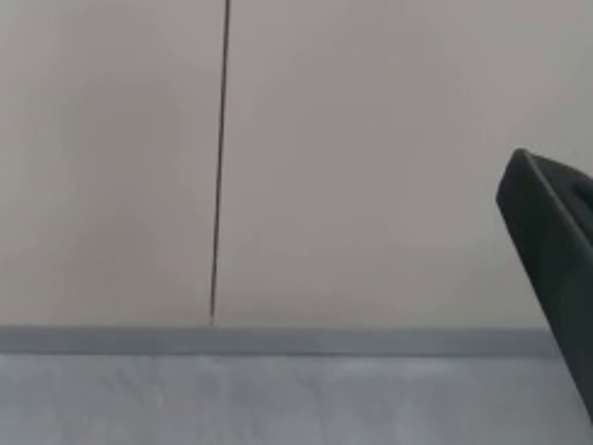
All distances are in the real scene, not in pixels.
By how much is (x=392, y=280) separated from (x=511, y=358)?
0.790 ft

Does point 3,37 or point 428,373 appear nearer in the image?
point 3,37

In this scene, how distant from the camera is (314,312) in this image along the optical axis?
85.8 cm

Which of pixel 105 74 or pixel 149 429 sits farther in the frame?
pixel 149 429

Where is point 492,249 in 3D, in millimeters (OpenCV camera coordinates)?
(184, 25, 813)

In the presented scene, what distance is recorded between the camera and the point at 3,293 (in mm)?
768

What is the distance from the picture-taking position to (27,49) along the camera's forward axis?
0.585m

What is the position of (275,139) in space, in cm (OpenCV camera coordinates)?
(-2.0, -7.1, 68.3)

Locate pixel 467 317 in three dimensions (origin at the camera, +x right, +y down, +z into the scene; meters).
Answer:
(0.178, 0.101, 0.893)

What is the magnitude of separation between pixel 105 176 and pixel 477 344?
51.4cm

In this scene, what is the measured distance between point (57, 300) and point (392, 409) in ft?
1.303

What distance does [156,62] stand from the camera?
2.010 ft

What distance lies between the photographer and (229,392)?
910mm

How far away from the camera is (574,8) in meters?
0.631

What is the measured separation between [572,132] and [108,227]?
0.412 meters

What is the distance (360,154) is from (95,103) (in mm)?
233

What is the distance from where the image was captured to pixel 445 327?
901mm

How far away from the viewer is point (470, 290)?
859 millimetres

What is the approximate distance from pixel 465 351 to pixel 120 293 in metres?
0.429

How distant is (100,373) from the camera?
90.1 centimetres

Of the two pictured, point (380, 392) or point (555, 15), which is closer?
point (555, 15)
